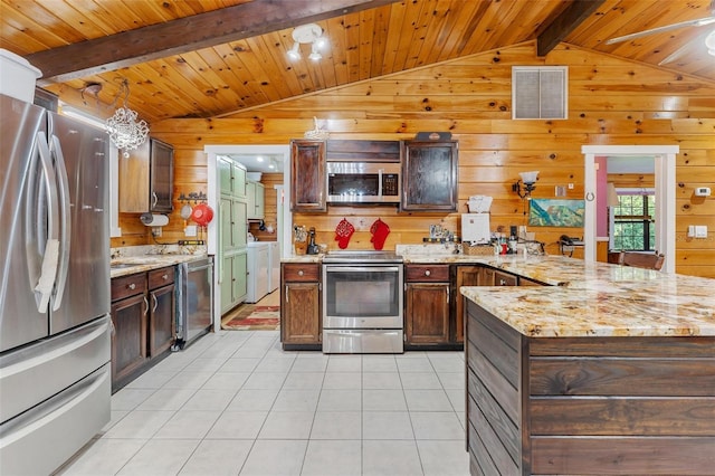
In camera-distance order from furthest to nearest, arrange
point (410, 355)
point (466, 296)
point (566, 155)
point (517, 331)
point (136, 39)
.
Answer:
point (566, 155) → point (410, 355) → point (136, 39) → point (466, 296) → point (517, 331)

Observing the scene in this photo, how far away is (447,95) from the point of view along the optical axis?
4148mm

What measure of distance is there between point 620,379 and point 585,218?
11.5 ft

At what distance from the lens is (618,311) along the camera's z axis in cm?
130

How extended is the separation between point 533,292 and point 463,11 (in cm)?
264

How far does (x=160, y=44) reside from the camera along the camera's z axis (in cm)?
243

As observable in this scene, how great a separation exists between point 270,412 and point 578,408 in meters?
1.86

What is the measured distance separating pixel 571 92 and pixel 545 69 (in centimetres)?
38

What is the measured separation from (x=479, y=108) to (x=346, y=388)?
325cm

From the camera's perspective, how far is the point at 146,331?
2.97 metres

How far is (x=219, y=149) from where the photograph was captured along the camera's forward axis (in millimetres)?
4117

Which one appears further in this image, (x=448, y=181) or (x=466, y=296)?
(x=448, y=181)

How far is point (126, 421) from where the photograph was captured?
227cm

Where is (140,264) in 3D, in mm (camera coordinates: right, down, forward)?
(-1795, 217, 3068)

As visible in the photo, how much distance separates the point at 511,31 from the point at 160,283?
414cm

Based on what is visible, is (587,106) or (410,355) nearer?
(410,355)

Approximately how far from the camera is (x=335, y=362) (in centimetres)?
333

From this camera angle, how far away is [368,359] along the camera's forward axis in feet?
11.2

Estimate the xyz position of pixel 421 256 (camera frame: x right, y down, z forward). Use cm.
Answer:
(66, 19, 384)

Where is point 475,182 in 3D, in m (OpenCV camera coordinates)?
(1.31, -0.62, 4.14)

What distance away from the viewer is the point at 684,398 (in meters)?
1.13

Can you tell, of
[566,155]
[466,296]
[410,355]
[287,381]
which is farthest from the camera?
[566,155]
